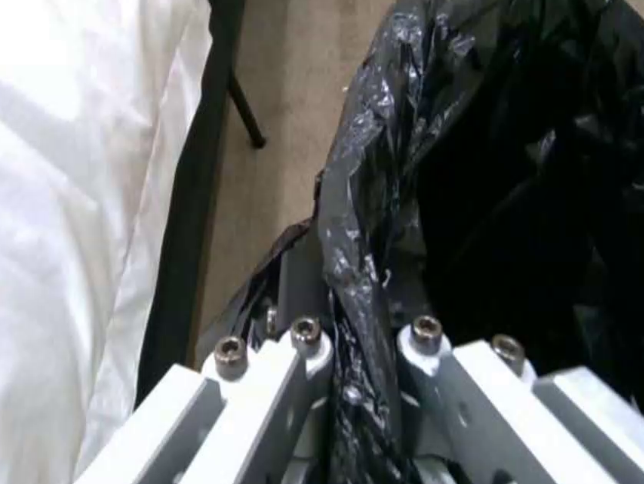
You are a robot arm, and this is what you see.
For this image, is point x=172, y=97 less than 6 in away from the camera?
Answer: no
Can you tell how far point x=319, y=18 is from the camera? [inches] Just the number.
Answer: 40.2
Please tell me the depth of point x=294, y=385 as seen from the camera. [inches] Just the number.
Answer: 3.2
